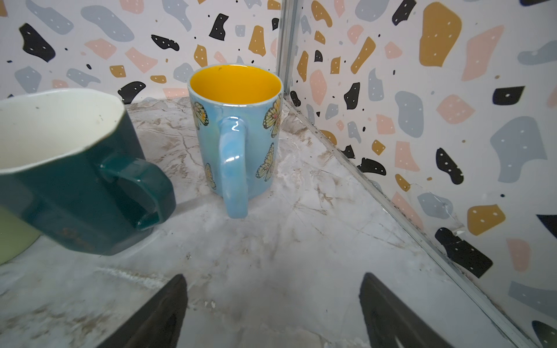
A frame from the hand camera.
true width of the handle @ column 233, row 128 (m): 0.018
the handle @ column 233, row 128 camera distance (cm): 14.6
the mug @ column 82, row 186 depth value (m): 0.114
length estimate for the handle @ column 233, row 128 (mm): 79
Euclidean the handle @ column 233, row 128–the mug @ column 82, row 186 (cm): 9.6
